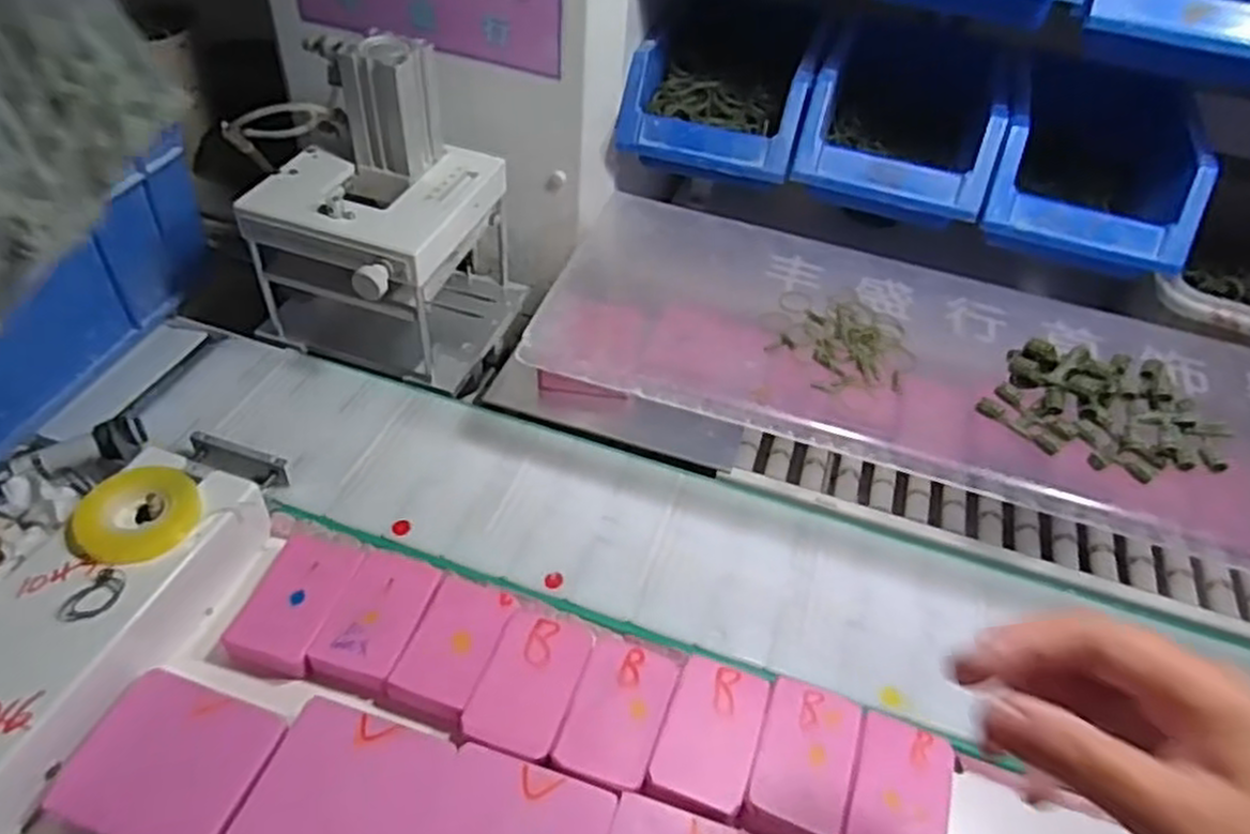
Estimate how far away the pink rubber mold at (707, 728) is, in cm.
39.6
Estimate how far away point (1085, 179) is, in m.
0.516
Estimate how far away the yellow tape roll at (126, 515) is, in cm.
41.7
